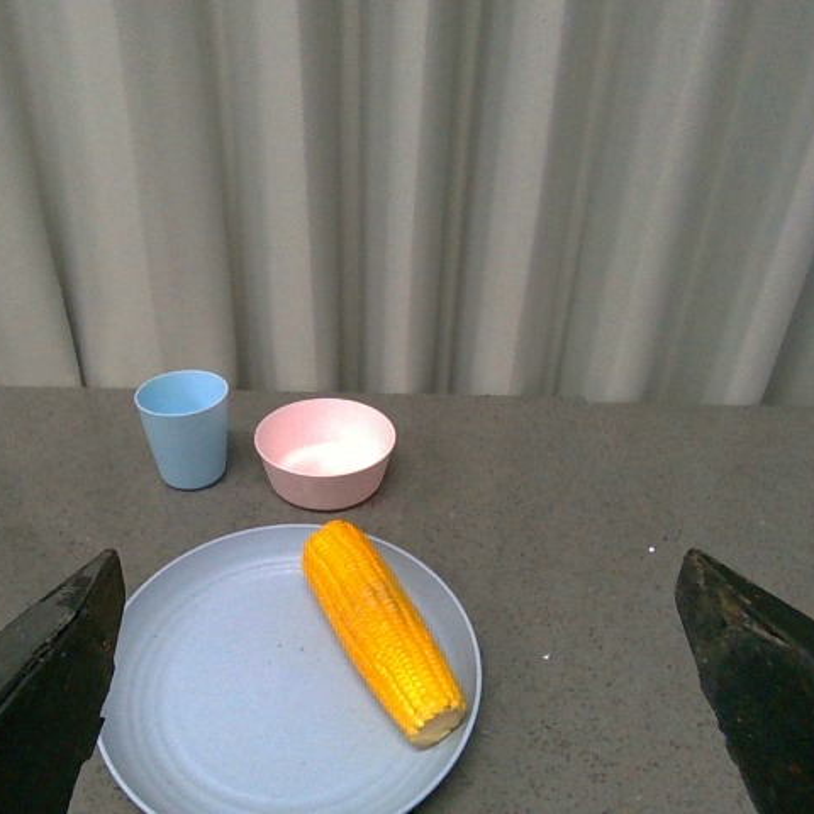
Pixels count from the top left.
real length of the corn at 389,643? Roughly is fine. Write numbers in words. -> fifteen centimetres
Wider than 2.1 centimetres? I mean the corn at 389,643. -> yes
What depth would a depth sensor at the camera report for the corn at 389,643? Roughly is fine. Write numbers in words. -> thirty-eight centimetres
